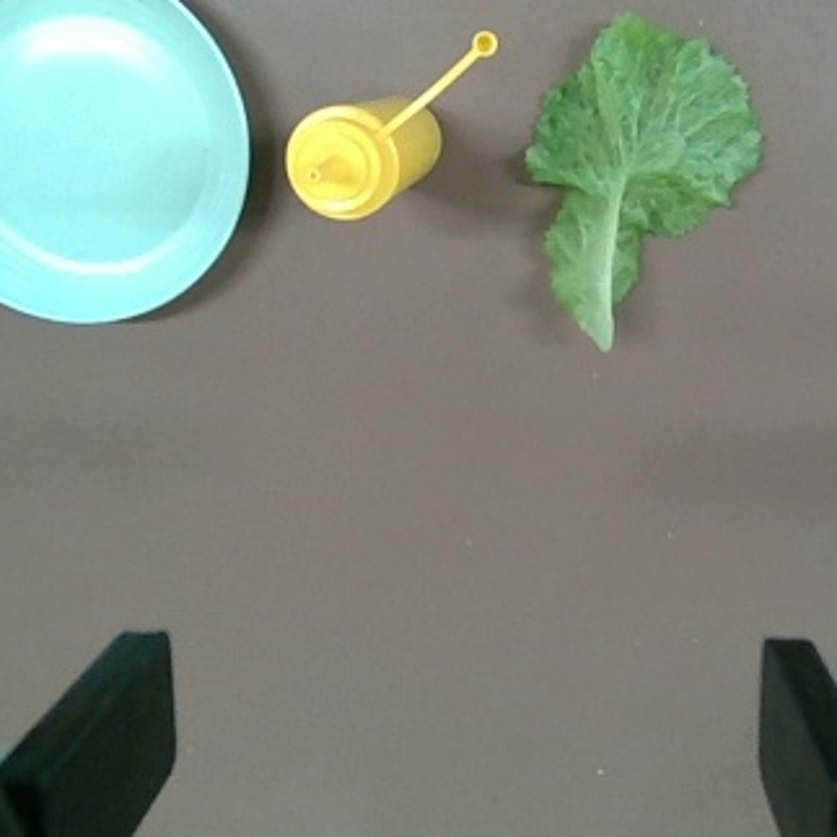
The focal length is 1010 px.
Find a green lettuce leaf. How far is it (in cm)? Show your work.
Position in the image: (649, 138)
Opposite edges: (550, 255), (717, 53)
Size in the image = sqrt((717 - 550)^2 + (255 - 53)^2) = 262 px
Physical size ≈ 13.9 cm
Distance from the camera = focal length * physical size / size in the image = 1010 * 13.9 / 262 = 53.6 cm
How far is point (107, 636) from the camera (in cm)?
62.9
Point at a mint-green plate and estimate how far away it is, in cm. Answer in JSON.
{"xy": [66, 125], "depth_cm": 55.2}
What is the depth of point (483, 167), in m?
0.56
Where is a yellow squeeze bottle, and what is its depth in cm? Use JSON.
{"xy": [356, 156], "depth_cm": 40.4}
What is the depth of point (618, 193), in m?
0.53
